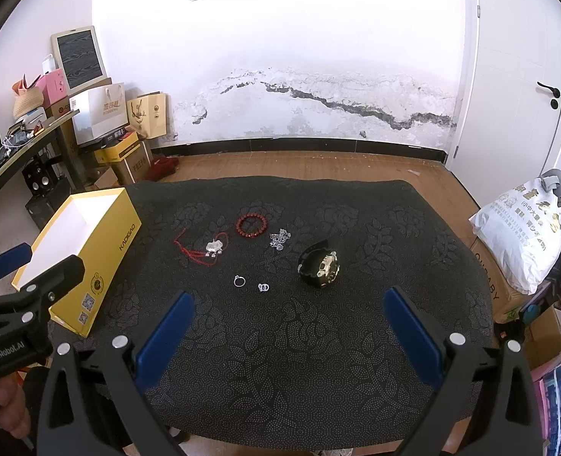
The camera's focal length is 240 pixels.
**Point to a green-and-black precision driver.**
not in the image

**Which one's nearer, the watch or the spot at pixel x=365, y=380?**
the spot at pixel x=365, y=380

**How far is the spot at pixel x=338, y=71 from the spot at pixel x=330, y=358? No need to be exact. Say it as you would aloud.**
one hundred fifty-nine centimetres

